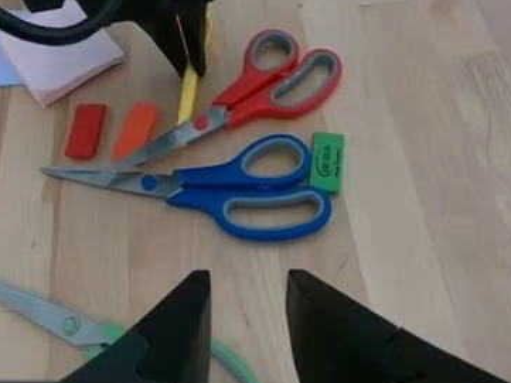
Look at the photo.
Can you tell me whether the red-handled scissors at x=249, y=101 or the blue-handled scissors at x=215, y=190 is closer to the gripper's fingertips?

the blue-handled scissors

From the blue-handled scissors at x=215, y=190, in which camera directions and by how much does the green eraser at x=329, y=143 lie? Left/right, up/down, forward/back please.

right 3.0 in, up 1.2 in and forward 0.4 in

